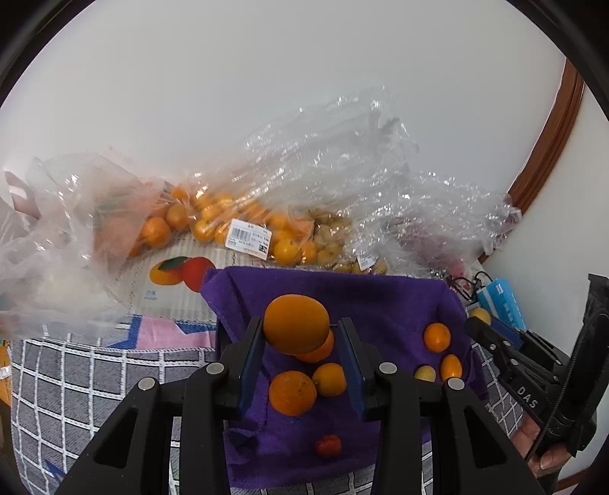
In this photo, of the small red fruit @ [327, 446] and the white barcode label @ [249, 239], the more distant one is the white barcode label.
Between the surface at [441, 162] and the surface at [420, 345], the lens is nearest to the surface at [420, 345].
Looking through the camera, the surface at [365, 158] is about 10.9 inches away.
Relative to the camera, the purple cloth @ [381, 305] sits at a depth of 11.3 inches.
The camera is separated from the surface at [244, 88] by 8.8 inches.
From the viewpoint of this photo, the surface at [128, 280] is 8.6 inches away.
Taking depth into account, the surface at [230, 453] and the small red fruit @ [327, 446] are 3.3 inches apart.
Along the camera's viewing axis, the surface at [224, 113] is 9.6 inches out.
